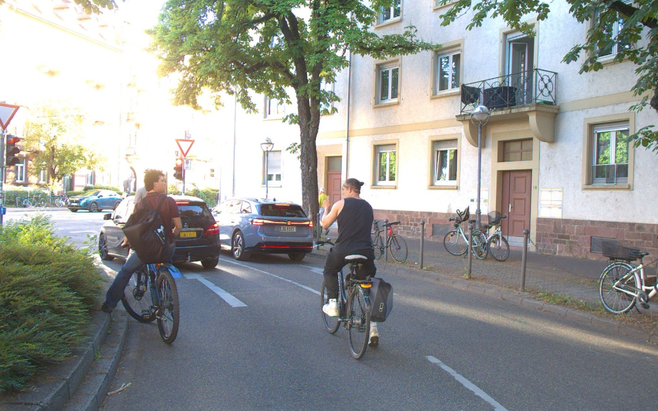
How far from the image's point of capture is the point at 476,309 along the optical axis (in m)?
8.50

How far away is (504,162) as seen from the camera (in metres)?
17.6

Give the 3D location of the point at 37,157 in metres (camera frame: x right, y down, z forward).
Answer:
(-25.92, -4.10, 51.18)

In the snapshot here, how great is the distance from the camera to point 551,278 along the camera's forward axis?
1115 cm

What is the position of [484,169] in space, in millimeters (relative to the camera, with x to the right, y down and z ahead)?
(4976, -1094, 18276)

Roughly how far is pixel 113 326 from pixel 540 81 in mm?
13948

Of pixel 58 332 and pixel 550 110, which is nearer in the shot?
pixel 58 332

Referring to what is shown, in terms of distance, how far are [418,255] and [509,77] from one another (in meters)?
6.42

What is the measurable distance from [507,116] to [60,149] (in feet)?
132

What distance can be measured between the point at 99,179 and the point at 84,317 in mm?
58136

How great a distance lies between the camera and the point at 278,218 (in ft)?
45.6

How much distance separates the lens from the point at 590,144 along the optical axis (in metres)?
15.0

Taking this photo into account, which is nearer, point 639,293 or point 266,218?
point 639,293

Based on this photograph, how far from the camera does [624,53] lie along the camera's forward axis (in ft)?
31.5

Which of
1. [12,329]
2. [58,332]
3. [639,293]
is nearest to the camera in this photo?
[12,329]

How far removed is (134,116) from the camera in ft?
206

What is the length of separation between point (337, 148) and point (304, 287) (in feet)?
48.2

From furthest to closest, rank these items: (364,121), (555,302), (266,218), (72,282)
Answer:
(364,121) → (266,218) → (555,302) → (72,282)

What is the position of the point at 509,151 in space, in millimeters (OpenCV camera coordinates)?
(5630, -1610, 17745)

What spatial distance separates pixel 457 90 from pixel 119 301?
51.1ft

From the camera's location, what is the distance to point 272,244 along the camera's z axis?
13707 mm

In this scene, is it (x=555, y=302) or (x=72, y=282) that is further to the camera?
(x=555, y=302)

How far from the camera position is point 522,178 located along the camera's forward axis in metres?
17.4
